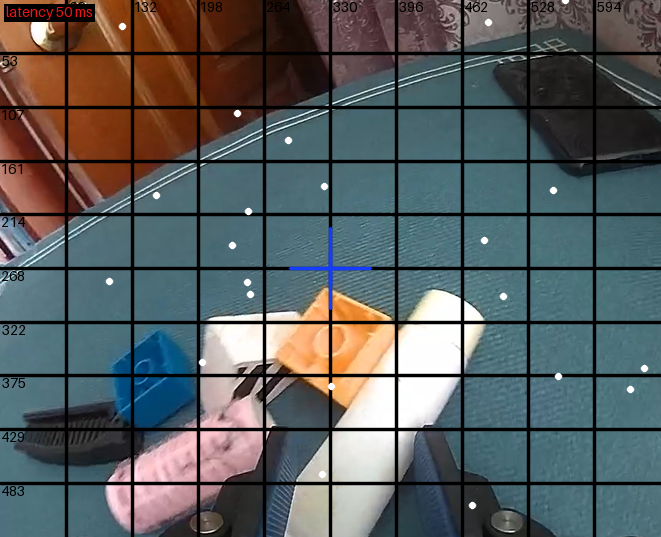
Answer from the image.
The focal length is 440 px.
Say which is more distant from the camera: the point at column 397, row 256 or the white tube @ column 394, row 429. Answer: the point at column 397, row 256
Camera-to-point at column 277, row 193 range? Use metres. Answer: 0.285 meters
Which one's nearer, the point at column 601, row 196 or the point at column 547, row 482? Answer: the point at column 547, row 482
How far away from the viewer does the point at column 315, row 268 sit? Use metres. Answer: 0.215 meters
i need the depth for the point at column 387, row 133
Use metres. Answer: 0.291 meters
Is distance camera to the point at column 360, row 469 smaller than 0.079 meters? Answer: no
